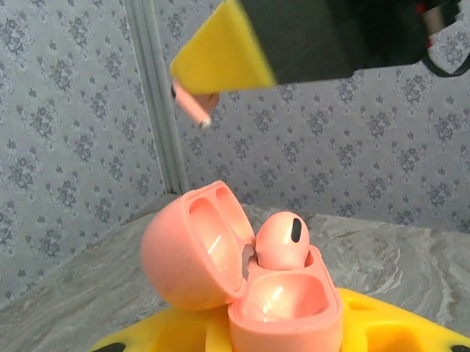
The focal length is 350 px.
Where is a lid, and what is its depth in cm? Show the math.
Pixel: (192, 248)
Edges: (175, 200), (224, 304)
Apparent span = √((224 − 175)² + (304 − 200)²) = 115 px
Physical span ≈ 2.1 cm
Depth = focal length × physical span ÷ apparent span = 350 × 2.1 ÷ 115 = 6.4 cm
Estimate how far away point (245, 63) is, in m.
0.119
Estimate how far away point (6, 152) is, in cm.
52.0
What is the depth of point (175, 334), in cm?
6.9
